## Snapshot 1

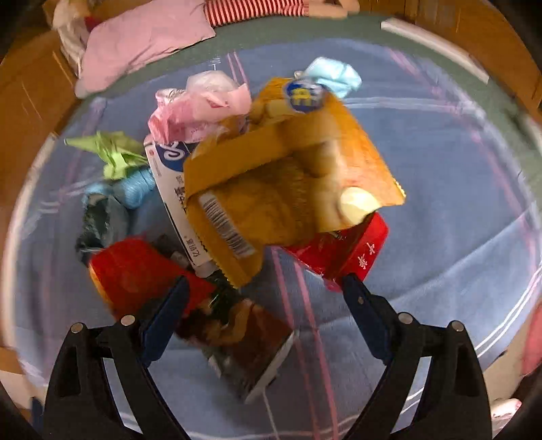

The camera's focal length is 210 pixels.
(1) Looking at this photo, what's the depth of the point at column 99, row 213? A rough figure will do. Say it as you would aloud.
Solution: Thirteen centimetres
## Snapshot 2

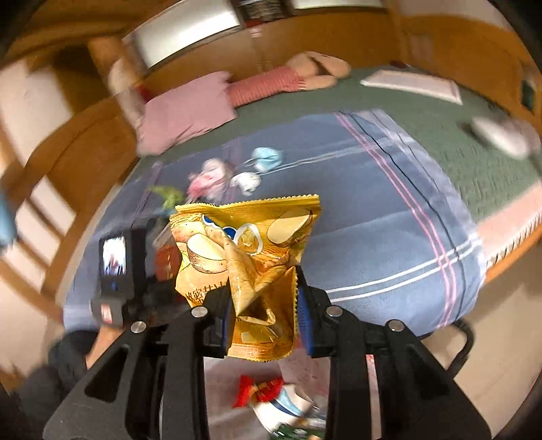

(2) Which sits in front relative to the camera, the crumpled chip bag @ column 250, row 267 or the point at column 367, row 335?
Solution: The point at column 367, row 335
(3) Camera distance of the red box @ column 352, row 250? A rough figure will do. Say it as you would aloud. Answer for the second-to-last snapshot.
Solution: Eleven centimetres
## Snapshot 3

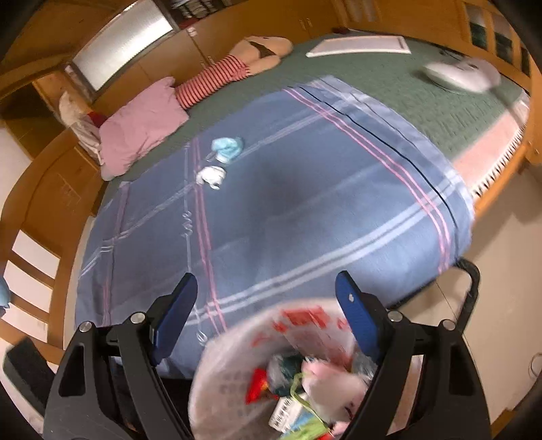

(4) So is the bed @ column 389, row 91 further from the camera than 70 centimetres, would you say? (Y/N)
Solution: N
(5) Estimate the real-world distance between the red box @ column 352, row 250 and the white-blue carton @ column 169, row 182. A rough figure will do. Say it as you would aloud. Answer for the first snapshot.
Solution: Fourteen centimetres
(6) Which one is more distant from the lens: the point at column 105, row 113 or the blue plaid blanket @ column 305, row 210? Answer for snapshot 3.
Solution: The point at column 105, row 113
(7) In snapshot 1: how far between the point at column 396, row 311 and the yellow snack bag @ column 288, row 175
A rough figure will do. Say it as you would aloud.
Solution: Twelve centimetres
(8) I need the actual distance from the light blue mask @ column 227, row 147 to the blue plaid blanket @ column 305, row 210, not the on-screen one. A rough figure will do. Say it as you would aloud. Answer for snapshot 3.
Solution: Twenty-three centimetres
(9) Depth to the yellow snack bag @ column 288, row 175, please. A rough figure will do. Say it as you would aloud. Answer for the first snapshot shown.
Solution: Ten centimetres
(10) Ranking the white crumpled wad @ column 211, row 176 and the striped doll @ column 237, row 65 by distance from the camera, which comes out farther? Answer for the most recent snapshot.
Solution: The striped doll
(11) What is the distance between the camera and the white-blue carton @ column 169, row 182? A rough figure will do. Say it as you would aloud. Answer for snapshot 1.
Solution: Fifteen centimetres
